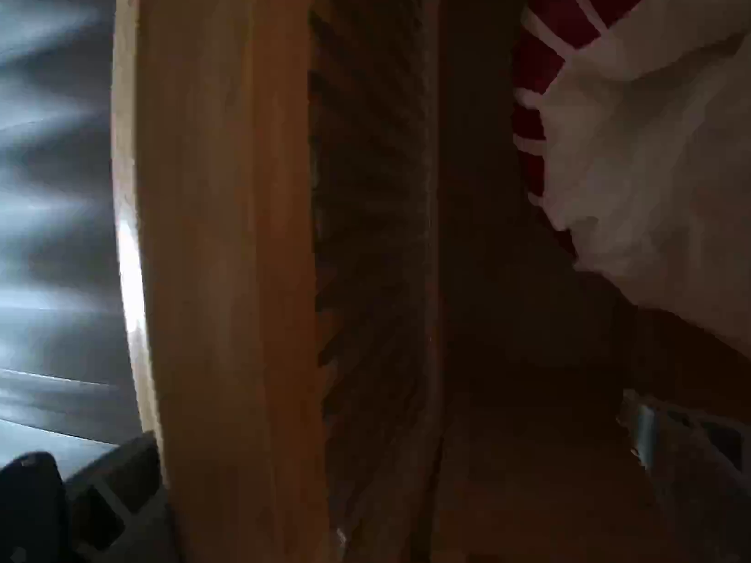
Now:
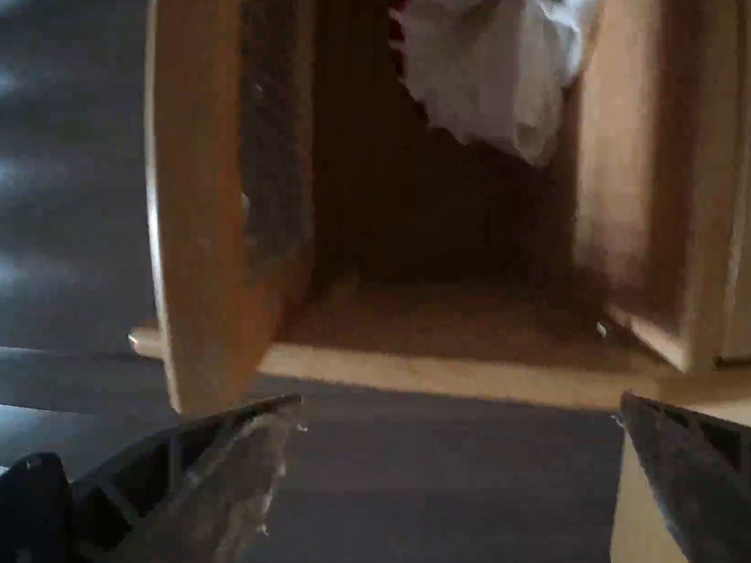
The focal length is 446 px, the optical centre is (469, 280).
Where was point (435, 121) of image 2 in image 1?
[588, 262]
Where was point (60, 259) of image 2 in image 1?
hidden
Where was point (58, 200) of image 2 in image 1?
hidden
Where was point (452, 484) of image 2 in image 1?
hidden
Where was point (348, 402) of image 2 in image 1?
hidden
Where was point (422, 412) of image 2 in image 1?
hidden
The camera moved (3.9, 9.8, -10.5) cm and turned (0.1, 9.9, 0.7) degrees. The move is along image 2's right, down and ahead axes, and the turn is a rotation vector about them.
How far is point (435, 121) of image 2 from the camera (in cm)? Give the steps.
Match in image 1: (588, 262)
Lens distortion: small
Corrected for the turn = (588, 262) rotated by (-0.1, -9.9, -0.7) degrees = (508, 262)
Shift in y = 262 - 121 = 141 px
Pixels from centre = 262 - 280 = -18 px
Depth = (focal length · move down - pixels from centre · move ahead) / shift = (446 · 9.8 - (-18) · (-10.5)) / 141 = (4370.8 - 189) / 141 = 4181.8 / 141 = 29.7 cm
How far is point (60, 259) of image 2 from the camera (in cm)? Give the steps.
Match in image 1: hidden, so can't triangulate
Depth by eye ≈ 91.1 cm
